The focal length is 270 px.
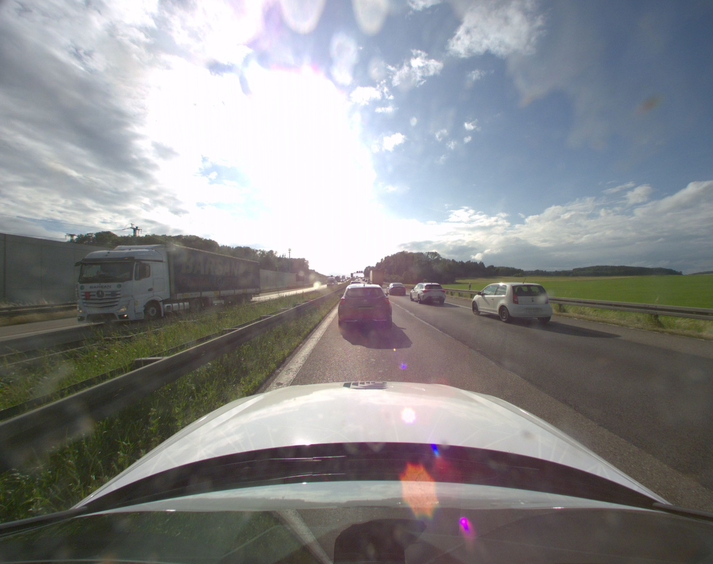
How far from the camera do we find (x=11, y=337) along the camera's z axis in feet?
32.9

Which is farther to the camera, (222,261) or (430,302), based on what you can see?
(222,261)

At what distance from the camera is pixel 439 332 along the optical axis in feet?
25.8

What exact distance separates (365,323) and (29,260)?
90.8 feet

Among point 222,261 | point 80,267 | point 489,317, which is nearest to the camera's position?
point 489,317

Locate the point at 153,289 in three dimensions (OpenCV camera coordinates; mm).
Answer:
(-10610, 472, 13582)

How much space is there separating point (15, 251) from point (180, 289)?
607 inches

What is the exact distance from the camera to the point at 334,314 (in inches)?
495

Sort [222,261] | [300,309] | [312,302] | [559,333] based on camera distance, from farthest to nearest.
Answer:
[222,261] > [312,302] > [300,309] > [559,333]

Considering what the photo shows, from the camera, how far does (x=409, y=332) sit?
7917 mm

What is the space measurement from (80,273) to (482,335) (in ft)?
109

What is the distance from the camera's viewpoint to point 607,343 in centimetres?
634

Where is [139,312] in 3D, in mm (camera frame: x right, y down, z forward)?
(-11340, 1602, 13639)

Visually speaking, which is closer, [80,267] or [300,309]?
[300,309]

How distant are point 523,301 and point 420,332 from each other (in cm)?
426

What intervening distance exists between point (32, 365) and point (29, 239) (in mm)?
27330

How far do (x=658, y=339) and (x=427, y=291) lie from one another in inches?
452

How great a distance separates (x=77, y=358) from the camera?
158 inches

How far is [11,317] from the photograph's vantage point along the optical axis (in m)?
14.4

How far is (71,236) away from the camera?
55033 millimetres

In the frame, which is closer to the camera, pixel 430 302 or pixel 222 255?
pixel 430 302

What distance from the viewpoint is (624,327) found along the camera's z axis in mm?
8424

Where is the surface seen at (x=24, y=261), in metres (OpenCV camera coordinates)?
(-25.15, -1.38, 19.93)
